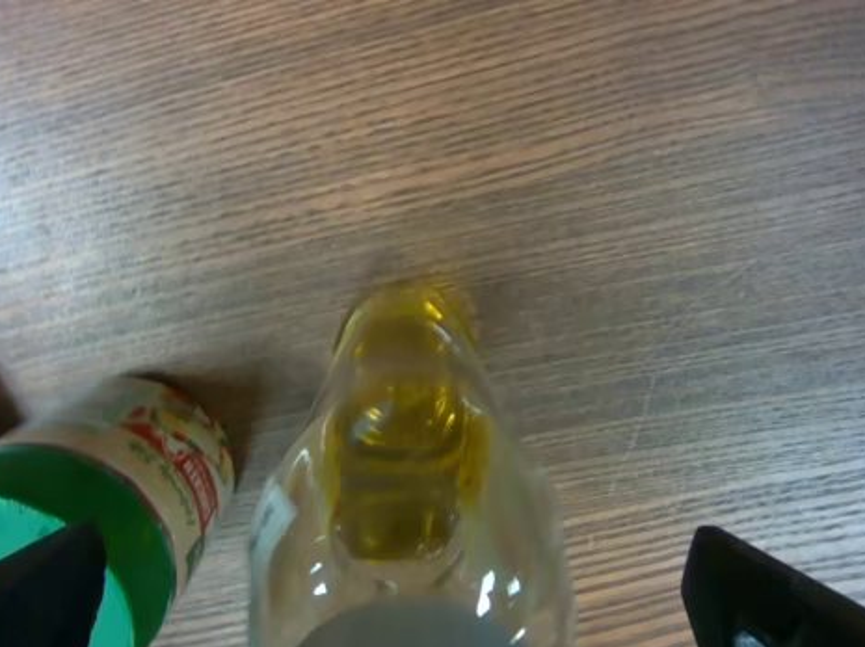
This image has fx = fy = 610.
Input: What is the Euclidean distance from the gripper fingertips to the green-lidded jar at <116, 463>?
Output: The green-lidded jar at <116, 463> lies roughly 9 centimeters from the fingertips.
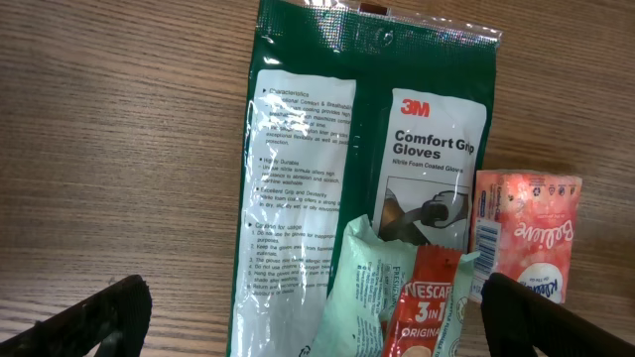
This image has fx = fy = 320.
Input: What is the Euclidean distance from the gripper fingertips to the pink tissue packet at <526, 199>?
Output: The pink tissue packet at <526, 199> lies roughly 13 centimeters from the fingertips.
